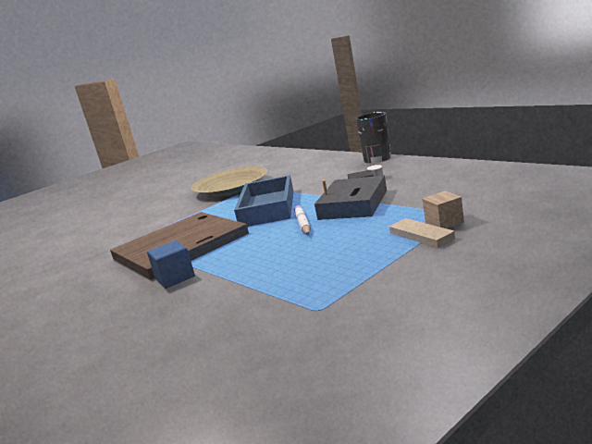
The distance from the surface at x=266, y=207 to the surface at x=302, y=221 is 3 inches.
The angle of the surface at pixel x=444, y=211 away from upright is 0°.
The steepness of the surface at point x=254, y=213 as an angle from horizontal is 90°.
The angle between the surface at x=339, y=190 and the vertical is 90°.
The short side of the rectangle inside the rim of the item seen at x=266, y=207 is 3 inches.
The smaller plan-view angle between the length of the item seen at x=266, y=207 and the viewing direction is 6°.
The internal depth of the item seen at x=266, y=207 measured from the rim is 1 inch.
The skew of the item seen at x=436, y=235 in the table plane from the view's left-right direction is 57°.
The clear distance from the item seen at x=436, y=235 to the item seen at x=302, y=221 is 4 inches.
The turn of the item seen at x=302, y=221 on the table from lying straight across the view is 83°.
